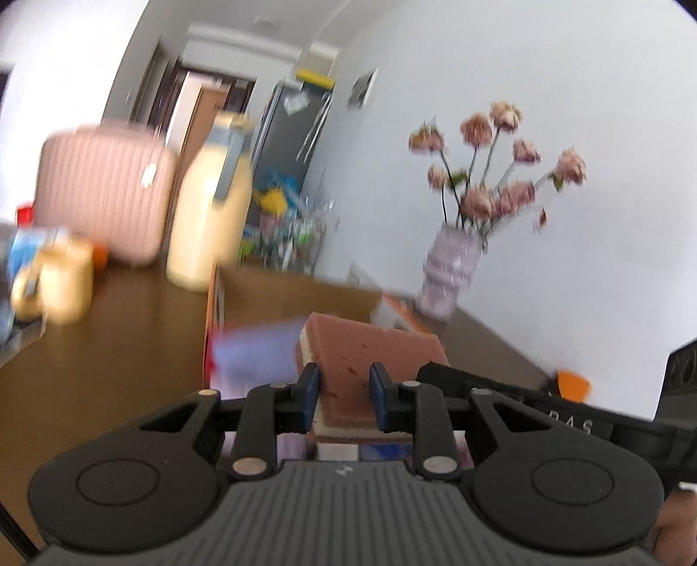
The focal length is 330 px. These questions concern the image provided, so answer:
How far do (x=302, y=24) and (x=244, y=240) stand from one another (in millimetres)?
2596

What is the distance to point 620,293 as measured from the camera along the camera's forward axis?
556 mm

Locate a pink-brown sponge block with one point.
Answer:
[375,344]

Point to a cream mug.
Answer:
(57, 279)

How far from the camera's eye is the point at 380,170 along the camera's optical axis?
68.28 inches

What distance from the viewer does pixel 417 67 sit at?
1.503 m

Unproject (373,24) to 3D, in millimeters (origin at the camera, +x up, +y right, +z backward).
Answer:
(2461, 246, -2260)

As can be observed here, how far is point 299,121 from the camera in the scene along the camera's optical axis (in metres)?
2.865

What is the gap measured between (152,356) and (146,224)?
0.986 feet

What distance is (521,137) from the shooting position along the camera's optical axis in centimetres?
86.5

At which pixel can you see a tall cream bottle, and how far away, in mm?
(209,209), 512 mm

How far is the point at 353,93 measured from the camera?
227.2 cm

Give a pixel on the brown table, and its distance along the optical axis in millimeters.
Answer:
[109,370], 286 millimeters

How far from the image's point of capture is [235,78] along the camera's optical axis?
12.304ft

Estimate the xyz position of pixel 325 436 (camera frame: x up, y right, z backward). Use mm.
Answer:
(-60, -9, -124)

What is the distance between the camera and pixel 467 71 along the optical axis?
1.127m

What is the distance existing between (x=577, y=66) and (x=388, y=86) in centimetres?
140.4

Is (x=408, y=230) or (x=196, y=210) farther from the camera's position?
(x=408, y=230)

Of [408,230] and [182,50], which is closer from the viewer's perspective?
[408,230]

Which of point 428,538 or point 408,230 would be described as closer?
point 428,538

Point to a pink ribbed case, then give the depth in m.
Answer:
[105,187], 0.451 m

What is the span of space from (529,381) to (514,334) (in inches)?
9.14
